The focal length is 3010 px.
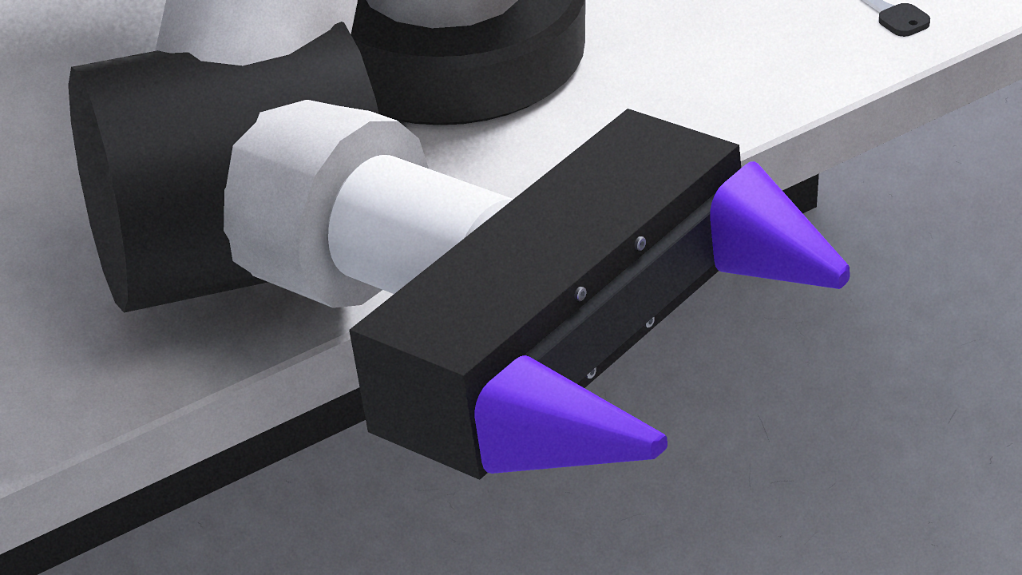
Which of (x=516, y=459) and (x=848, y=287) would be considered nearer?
(x=516, y=459)

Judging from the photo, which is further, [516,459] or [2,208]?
[2,208]

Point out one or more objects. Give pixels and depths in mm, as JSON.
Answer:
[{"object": "key", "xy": [901, 17], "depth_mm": 1339}]

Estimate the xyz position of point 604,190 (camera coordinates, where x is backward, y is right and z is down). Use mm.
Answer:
(-1063, 33, -34)

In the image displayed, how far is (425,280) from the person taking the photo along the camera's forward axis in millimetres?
1031

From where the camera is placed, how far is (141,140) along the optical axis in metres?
1.095

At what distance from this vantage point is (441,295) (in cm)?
102.3

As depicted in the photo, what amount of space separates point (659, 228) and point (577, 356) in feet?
0.196

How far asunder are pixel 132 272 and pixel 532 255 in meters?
0.162

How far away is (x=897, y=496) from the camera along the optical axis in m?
2.252

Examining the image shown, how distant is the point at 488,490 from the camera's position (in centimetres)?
226.1

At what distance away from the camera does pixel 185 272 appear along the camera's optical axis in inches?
43.92

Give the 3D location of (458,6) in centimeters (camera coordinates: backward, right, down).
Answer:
(-127.3, -2.2, -11.9)

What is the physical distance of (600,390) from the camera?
7.715 ft

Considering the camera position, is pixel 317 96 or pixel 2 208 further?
pixel 2 208

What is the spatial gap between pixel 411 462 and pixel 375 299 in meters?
1.105

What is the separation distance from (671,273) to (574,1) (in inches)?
10.58

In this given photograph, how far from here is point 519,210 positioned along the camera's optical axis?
1.059 metres
